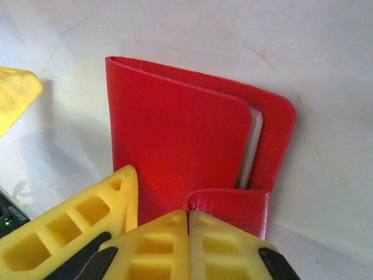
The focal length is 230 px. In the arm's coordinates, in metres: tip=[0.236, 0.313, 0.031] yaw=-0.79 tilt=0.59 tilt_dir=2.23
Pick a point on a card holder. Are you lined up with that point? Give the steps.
Card holder: pixel (175, 140)
Where the gripper would land: (211, 197)
Gap right in the image ≈ -0.013 m
Gap up in the image ≈ 0.030 m
Image right, in the arm's axes = (cos(yaw), sin(yaw)) = (cos(-0.79), sin(-0.79)) = (0.704, -0.710)
Image up, in the arm's axes = (-sin(yaw), cos(yaw)) = (0.710, 0.704)
Move = gap right * image right + gap up * image up = -0.013 * (0.704, -0.710) + 0.030 * (0.710, 0.704) = (0.012, 0.030) m
New position = tip + move = (0.236, 0.313) + (0.012, 0.030) = (0.248, 0.343) m
Length of the move = sqrt(0.012^2 + 0.030^2) = 0.032 m
Lined up (within 0.02 m)? 0.032 >= 0.02, so no
